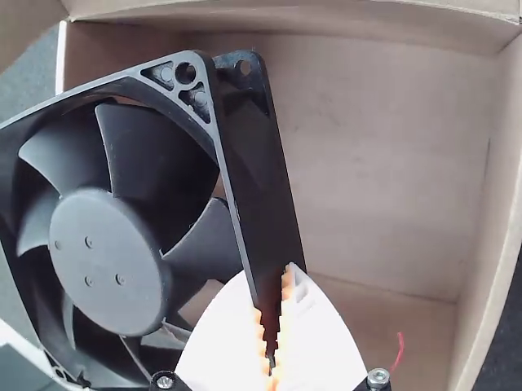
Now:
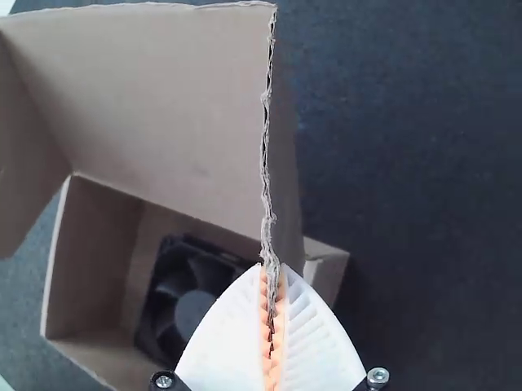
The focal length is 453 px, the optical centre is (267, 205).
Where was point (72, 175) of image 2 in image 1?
[69, 20]
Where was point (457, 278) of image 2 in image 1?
out of view
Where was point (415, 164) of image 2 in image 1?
out of view
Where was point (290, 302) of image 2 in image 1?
moved
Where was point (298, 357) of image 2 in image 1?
moved
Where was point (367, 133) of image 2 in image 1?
out of view
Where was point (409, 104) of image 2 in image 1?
out of view
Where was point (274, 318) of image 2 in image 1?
moved
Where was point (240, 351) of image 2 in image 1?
moved
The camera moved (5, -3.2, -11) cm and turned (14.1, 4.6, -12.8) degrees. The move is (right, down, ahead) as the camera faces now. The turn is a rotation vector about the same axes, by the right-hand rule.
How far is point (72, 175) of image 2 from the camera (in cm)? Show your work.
Match in image 1: (69, 20)
Lens distortion: too large to triangulate
Estimated depth ≈ 26.5 cm
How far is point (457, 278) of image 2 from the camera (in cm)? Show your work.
Match in image 1: out of view, so can't triangulate
Estimated depth ≈ 26.5 cm
